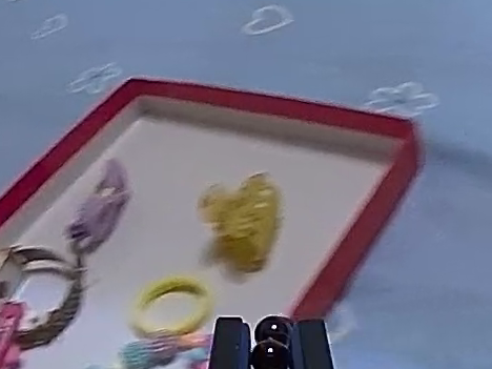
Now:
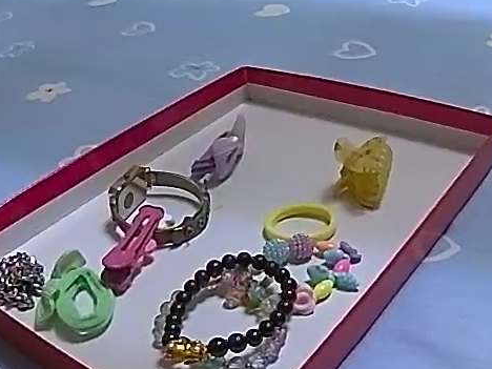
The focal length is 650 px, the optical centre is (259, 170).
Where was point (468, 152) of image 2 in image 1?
[379, 169]
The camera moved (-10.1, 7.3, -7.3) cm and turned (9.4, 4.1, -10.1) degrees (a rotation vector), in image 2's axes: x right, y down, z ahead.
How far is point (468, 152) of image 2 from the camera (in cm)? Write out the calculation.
In image 1: (379, 169)
Lens distortion: too large to triangulate
Depth ~ 40.9 cm
